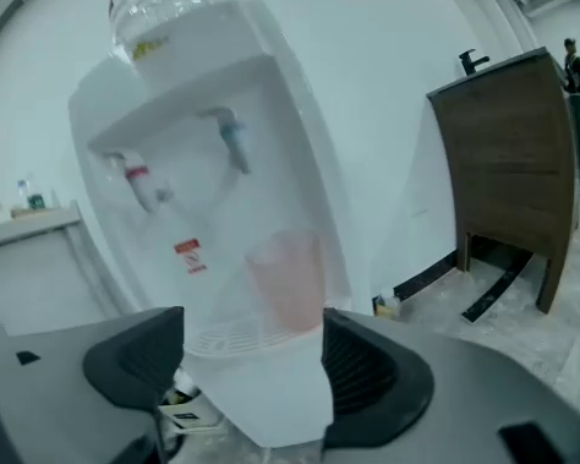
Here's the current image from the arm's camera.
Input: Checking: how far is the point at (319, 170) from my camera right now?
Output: ~19.3 centimetres.
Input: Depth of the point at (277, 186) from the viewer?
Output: ~20.0 centimetres.
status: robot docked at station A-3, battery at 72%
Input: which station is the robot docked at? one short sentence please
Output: the robot is docked at station A-3.
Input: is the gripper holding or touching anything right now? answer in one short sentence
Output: no, the gripper looks open and isn't holding anything.
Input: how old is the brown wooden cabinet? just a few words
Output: can't tell from the photo
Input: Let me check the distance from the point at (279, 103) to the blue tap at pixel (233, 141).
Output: ~6.5 centimetres.
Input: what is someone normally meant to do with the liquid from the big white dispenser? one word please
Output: drink
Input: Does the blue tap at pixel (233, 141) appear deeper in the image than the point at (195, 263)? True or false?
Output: False.
